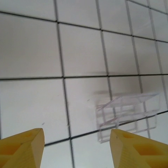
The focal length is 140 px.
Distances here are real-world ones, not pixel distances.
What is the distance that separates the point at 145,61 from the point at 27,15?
29.3 centimetres

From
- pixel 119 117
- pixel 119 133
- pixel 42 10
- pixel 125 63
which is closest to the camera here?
pixel 119 133

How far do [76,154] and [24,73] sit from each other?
15.2 centimetres

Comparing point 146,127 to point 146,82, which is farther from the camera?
point 146,82

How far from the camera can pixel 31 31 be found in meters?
0.214

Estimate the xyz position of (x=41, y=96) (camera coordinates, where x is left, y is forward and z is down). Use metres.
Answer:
(0.064, 0.208, 0.019)

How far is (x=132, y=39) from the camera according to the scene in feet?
1.150

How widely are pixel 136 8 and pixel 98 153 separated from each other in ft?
1.226

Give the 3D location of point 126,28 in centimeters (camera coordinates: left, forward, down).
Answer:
(-10.4, 34.4, -13.4)

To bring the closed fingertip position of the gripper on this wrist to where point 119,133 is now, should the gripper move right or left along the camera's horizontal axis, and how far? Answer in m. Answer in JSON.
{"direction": "right", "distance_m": 0.025}

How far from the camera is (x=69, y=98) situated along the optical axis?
0.762 ft

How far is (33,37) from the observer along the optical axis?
0.703 ft

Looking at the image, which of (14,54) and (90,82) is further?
(90,82)

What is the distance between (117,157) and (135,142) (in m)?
0.014

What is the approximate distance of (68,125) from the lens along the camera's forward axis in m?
0.223

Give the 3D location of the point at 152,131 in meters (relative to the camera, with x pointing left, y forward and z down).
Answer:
(-0.163, 0.336, 0.114)

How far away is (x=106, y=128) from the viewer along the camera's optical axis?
0.863ft

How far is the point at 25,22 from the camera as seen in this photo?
0.693ft

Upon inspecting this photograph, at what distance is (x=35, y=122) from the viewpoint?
19.6 cm

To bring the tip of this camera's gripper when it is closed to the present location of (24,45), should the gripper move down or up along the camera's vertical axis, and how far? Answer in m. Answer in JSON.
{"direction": "up", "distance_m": 0.094}

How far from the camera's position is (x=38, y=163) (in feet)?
0.265

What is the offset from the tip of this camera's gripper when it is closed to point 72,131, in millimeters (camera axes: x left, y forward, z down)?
(15, 132, 42)

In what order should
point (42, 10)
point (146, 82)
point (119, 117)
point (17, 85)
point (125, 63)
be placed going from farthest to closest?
point (146, 82)
point (125, 63)
point (119, 117)
point (42, 10)
point (17, 85)

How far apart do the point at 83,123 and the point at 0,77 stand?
0.149 m

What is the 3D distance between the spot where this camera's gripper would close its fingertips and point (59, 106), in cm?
13.2

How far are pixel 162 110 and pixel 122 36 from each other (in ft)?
0.704

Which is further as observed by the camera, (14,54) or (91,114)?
(91,114)
